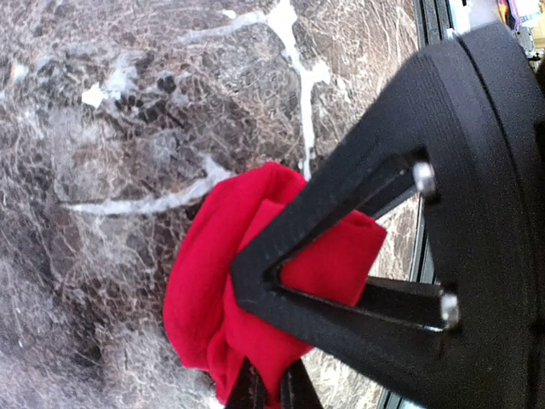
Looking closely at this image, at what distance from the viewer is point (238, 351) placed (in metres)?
0.080

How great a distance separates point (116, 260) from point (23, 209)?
3.1cm

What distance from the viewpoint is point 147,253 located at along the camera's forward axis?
0.083 metres

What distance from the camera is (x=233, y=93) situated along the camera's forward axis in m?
0.093

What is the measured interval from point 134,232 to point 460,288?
0.267ft

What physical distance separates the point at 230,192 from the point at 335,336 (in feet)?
0.169

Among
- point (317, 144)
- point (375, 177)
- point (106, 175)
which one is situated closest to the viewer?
point (375, 177)

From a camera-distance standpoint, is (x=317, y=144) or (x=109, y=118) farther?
(x=317, y=144)

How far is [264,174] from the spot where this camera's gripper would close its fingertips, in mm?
62

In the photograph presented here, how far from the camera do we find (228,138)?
9.3 centimetres

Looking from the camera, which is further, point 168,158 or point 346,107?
point 346,107

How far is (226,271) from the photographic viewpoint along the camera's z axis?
0.086m

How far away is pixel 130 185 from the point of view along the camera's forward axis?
0.256 feet

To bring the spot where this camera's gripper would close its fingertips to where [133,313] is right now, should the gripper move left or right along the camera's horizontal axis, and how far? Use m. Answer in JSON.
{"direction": "left", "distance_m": 0.044}

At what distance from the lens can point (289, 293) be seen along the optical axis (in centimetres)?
7.3

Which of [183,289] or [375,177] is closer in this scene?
[375,177]

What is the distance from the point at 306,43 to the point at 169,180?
7.8 centimetres

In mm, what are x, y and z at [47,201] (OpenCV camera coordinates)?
(-60, -1, 65)

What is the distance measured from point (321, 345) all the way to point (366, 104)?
0.112m

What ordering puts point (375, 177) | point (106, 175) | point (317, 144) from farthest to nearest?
1. point (317, 144)
2. point (106, 175)
3. point (375, 177)

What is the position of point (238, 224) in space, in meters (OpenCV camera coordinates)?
(-0.008, 0.006, 0.086)

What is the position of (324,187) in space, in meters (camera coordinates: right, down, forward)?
(0.012, -0.004, 0.061)

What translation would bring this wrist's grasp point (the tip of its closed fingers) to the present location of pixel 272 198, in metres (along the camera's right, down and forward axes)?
(0.000, -0.054, 0.000)

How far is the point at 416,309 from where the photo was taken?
0.076 metres

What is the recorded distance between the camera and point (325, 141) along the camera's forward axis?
0.117 m

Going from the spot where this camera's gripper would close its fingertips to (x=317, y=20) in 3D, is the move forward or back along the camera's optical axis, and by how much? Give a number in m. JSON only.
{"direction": "forward", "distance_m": 0.019}
